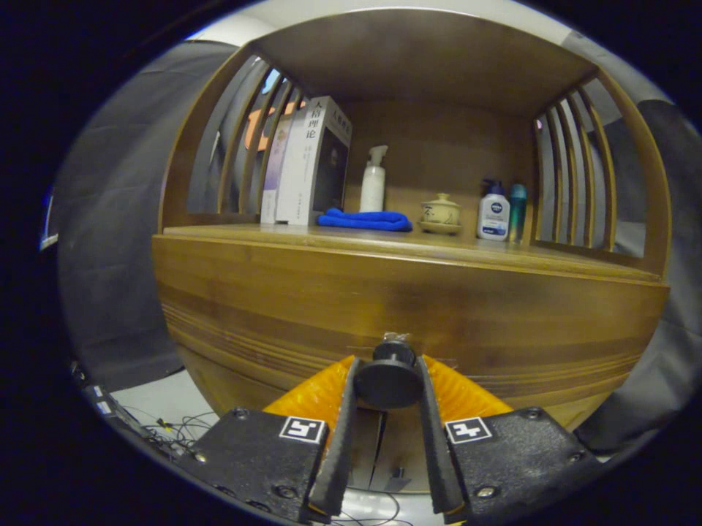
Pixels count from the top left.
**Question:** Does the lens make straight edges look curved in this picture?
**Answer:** Yes, the wide fisheye-style view bends the edges and leaves dark corners.

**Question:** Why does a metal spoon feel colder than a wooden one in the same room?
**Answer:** Metal conducts heat away from your hand faster than wood does, so it feels colder.

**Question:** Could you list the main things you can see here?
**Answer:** I can see a wooden cabinet, books, a blue cloth, some bottles, a lidded ceramic pot and a black and orange gripper.

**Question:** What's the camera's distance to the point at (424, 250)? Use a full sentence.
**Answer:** The point at (424, 250) sits 0.13 metres from the camera.

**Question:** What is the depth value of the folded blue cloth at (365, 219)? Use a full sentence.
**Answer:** The folded blue cloth at (365, 219) sits 0.35 metres from the camera.

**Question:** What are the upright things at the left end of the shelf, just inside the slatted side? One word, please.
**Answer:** Books

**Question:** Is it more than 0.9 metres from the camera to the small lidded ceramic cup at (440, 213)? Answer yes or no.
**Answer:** No.

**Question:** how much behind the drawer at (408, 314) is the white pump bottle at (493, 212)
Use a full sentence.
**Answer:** The depth gap between the drawer at (408, 314) and the farther white pump bottle at (493, 212) is 0.25 metres.

